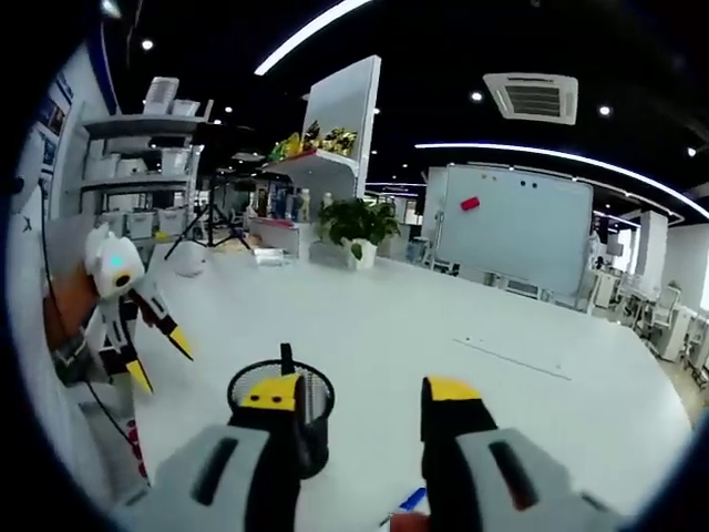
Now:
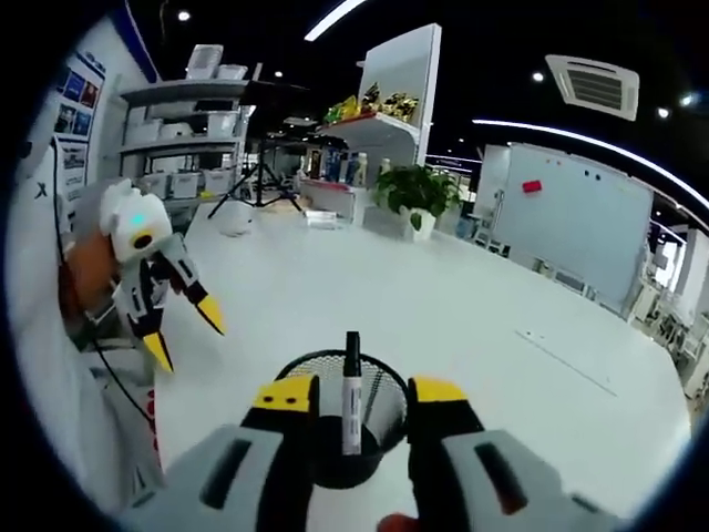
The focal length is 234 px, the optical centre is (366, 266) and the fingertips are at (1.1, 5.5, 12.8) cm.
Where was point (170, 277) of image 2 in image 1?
[143, 312]
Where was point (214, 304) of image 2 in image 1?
[182, 334]
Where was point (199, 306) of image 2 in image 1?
[171, 336]
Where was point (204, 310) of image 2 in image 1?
[176, 339]
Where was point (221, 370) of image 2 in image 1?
[192, 391]
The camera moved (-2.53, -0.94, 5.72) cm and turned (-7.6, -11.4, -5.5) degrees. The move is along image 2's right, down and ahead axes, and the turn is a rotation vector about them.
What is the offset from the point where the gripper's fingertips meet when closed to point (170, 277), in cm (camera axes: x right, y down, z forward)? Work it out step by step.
Same point in image 1: (143, 312)
Lens distortion: too large to triangulate
Estimated depth ≈ 20.6 cm
Right of the camera ≈ -23.5 cm
Down from the camera ≈ 1.3 cm
From the fingertips = (right, down, depth) − fingertips = (-23.5, 1.3, 20.6) − (1.1, 5.5, 12.8) = (-24.6, -4.2, 7.8) cm
Is that point where the fingertips would close? no
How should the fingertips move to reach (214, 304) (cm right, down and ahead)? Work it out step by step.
Same point in image 1: (182, 334)
Lens distortion: too large to triangulate
Estimated depth ≈ 22.2 cm
Right of the camera ≈ -17.3 cm
Down from the camera ≈ 4.3 cm
From the fingertips = (right, down, depth) − fingertips = (-17.3, 4.3, 22.2) − (1.1, 5.5, 12.8) = (-18.4, -1.2, 9.4) cm
Is that point where the fingertips would close? no
